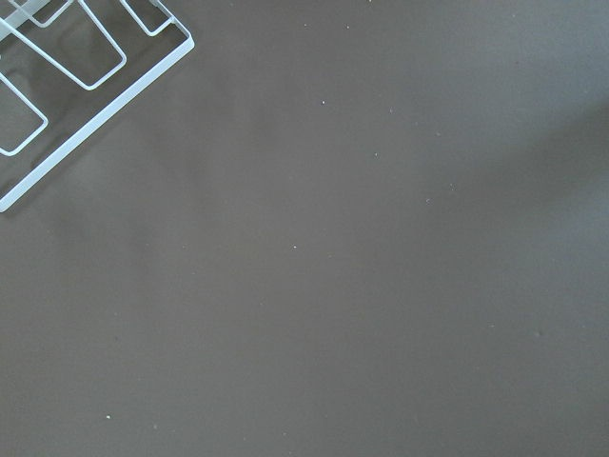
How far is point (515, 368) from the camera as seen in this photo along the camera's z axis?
364 millimetres

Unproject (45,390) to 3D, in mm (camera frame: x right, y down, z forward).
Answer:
(-211, 129, 357)

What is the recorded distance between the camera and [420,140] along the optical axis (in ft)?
1.294

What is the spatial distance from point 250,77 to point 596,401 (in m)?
0.403

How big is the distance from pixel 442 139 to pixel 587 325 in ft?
0.651

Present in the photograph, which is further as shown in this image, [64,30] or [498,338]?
[64,30]

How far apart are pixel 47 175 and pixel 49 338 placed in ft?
0.458

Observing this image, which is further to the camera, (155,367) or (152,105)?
(152,105)

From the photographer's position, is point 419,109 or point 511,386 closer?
point 511,386

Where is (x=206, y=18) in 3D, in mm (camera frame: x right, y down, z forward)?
(-91, -198, 411)

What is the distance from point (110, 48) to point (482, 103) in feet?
1.124

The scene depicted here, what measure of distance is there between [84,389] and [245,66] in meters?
0.309

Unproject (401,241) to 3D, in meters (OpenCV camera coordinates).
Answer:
(0.082, 0.009, 0.380)

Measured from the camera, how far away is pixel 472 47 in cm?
40.9

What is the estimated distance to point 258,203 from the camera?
38.4 centimetres

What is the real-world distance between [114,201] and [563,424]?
1.370ft

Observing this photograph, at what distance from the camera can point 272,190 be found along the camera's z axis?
386 mm

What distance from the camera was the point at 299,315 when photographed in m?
0.369

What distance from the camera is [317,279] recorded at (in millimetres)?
374

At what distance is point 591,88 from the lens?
40.4cm

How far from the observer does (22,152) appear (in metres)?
0.388
